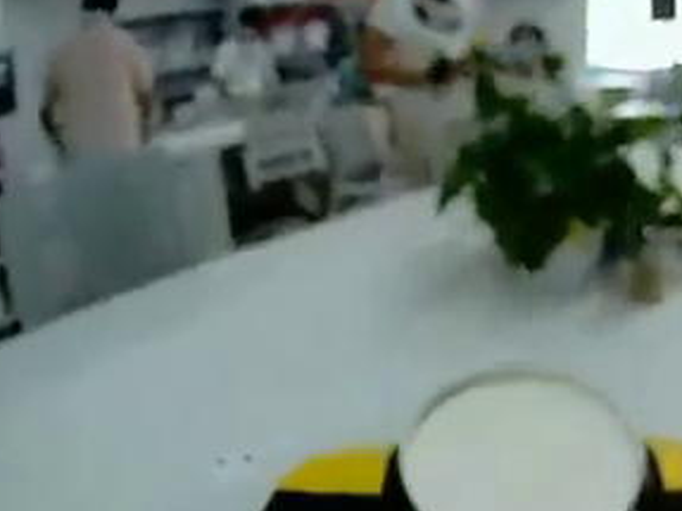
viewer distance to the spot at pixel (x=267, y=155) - 284.3 centimetres.
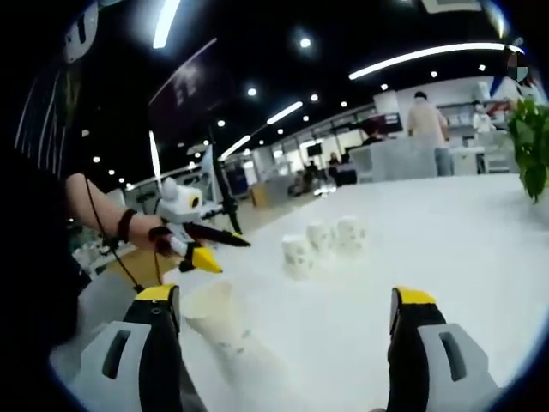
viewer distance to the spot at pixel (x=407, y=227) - 39.2 centimetres.
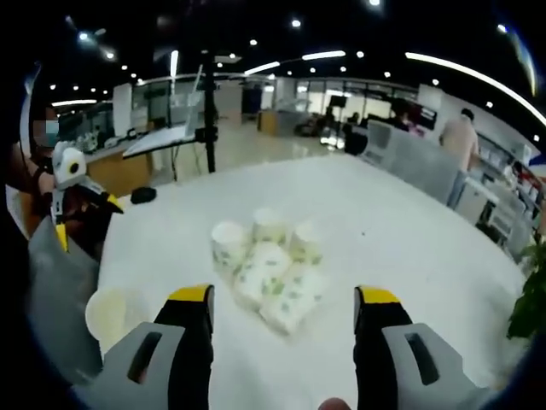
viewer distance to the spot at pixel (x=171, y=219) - 39.0 centimetres.
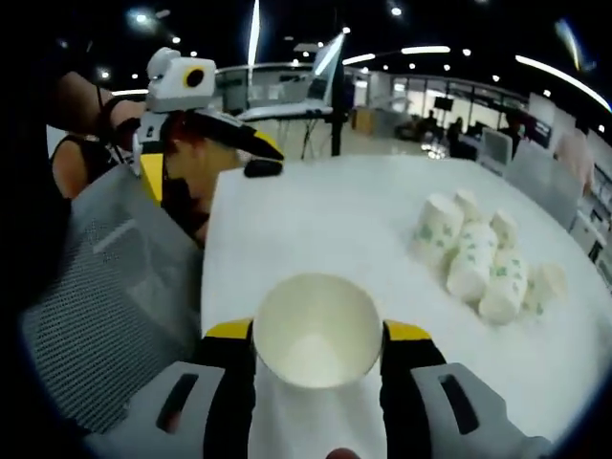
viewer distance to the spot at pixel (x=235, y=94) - 438.3 centimetres.
